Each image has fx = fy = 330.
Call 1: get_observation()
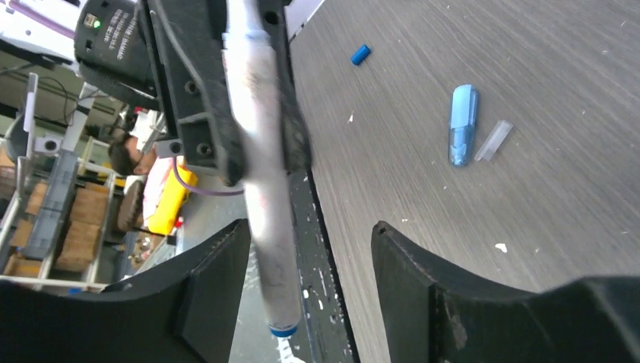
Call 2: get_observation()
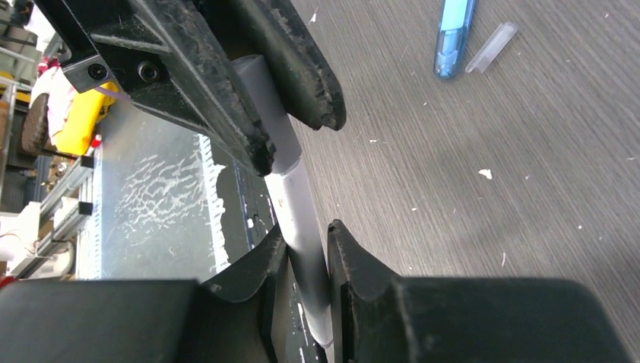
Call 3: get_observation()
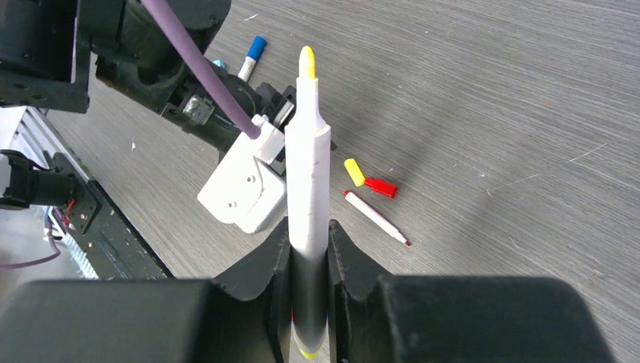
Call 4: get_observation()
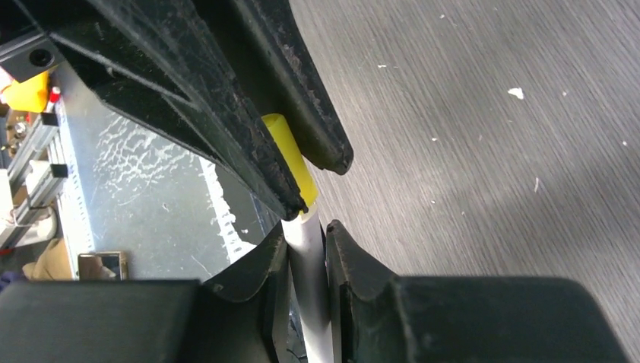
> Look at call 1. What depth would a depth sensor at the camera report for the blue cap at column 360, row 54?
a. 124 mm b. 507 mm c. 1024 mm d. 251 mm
b.
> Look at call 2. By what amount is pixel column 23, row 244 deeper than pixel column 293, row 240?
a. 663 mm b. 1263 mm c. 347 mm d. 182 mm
a.
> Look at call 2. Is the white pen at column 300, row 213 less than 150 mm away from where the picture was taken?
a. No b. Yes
b.
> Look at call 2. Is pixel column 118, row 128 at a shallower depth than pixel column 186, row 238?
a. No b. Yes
a.
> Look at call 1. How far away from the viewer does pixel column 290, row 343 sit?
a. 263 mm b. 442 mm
b.
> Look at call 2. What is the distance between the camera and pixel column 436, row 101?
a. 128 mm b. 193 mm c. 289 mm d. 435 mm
c.
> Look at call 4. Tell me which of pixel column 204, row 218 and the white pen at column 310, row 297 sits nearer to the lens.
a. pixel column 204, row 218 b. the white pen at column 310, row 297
b.
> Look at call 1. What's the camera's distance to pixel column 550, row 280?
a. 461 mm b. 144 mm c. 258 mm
c.
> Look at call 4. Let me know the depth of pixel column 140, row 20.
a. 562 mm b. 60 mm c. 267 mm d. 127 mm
b.
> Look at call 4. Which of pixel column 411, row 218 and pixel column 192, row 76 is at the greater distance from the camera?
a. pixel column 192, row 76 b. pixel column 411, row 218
b.
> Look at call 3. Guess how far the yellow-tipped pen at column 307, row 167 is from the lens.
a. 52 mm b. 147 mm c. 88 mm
c.
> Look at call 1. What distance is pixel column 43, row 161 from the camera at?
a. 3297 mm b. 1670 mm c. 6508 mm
a.
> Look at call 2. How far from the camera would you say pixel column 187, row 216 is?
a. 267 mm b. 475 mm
b.
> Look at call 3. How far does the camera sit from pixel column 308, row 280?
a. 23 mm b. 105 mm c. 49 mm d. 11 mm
b.
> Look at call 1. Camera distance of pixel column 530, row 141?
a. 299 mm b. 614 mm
a.
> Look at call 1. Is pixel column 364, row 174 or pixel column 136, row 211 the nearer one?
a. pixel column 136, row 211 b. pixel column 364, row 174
b.
